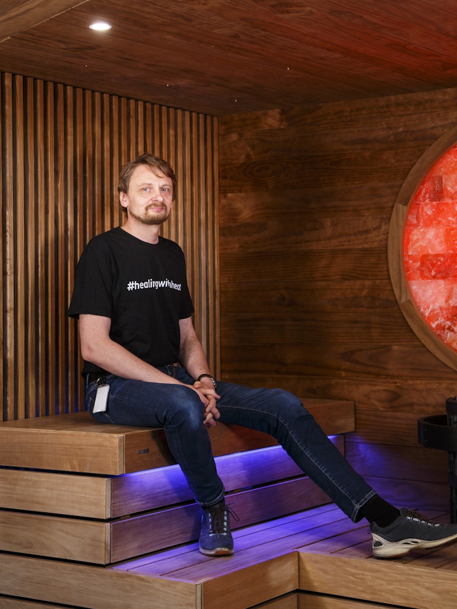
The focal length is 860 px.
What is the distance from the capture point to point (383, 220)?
427 cm

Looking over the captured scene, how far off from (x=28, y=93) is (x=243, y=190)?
137 centimetres

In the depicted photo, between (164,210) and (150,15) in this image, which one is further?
(164,210)

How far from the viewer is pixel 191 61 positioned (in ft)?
12.0

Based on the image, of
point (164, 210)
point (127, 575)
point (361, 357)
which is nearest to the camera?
point (127, 575)

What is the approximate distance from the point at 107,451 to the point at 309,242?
187 centimetres

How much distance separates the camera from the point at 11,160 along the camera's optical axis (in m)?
3.79

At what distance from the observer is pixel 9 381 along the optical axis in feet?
12.3

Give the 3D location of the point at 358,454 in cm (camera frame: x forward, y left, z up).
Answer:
(437, -66, -77)

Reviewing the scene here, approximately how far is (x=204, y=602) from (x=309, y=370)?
186 cm

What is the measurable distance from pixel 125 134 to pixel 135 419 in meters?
1.68

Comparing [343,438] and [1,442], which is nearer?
[1,442]

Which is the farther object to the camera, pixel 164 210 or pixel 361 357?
pixel 361 357

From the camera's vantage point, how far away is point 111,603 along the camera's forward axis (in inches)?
119

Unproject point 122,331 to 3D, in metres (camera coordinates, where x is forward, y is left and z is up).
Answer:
(3.49, 0.43, -0.11)

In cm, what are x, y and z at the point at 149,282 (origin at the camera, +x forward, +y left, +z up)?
(358, 33, 9)

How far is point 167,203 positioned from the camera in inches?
144

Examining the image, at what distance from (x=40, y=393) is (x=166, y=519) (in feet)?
3.13

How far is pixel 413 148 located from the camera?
4.19 metres

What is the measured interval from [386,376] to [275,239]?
3.17 feet

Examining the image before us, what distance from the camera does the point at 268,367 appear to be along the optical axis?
465cm

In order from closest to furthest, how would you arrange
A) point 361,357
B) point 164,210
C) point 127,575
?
point 127,575 → point 164,210 → point 361,357

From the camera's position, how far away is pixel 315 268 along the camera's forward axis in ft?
14.8
